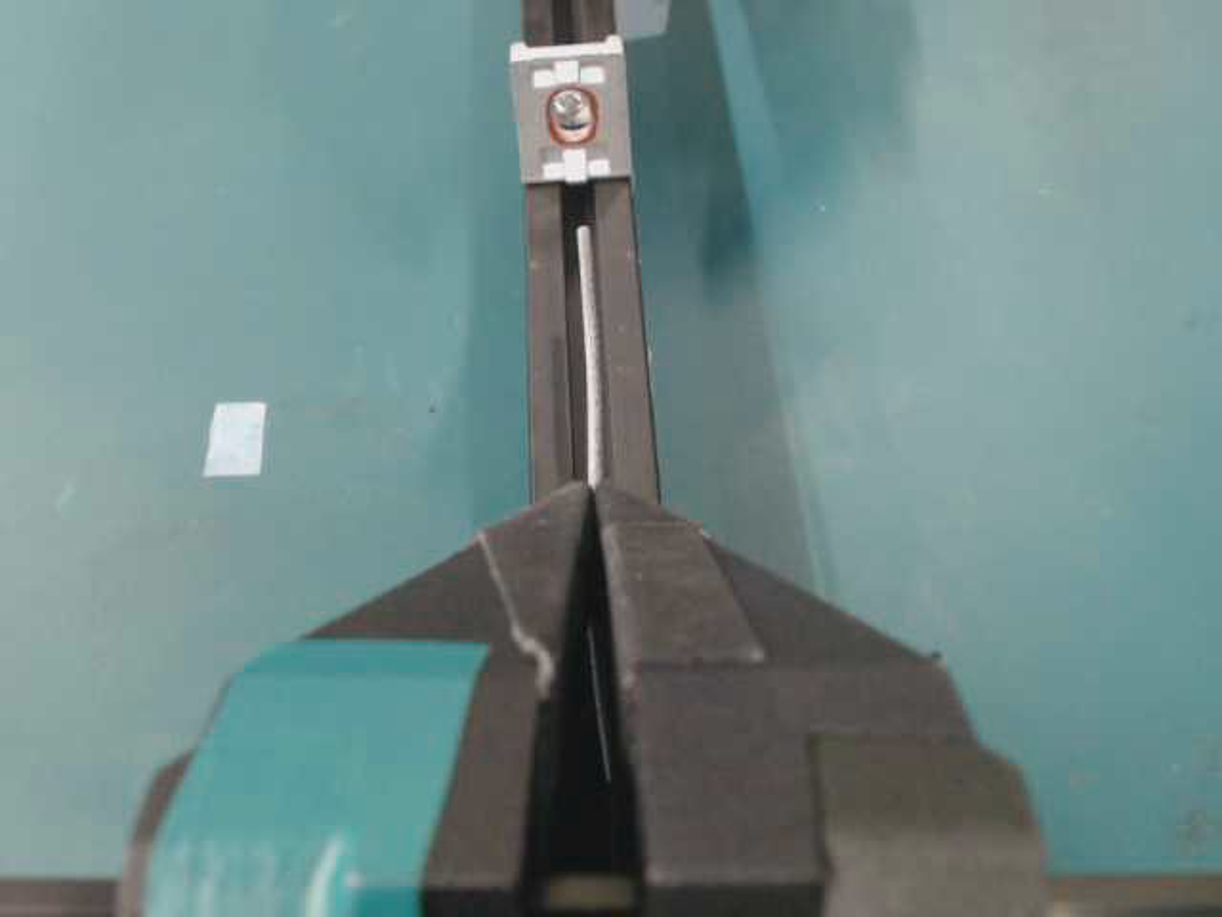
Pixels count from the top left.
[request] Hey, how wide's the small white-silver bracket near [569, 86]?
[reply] Around 1.9 cm, I'd say.
